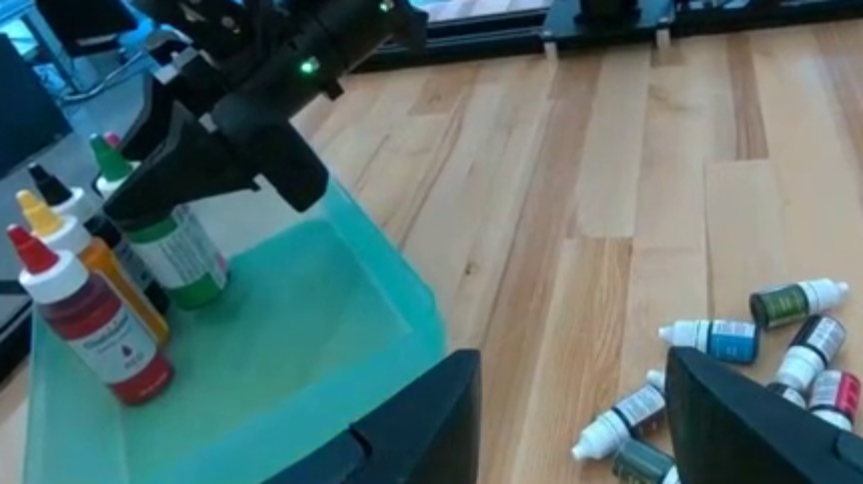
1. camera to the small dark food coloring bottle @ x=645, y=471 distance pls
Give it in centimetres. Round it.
27 centimetres, roughly.
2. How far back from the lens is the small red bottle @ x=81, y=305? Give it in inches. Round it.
13 inches, roughly.
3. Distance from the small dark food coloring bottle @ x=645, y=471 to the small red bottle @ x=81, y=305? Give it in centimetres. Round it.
roughly 30 centimetres
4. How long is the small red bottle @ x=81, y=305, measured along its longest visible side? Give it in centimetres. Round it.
Around 12 centimetres, longest side.
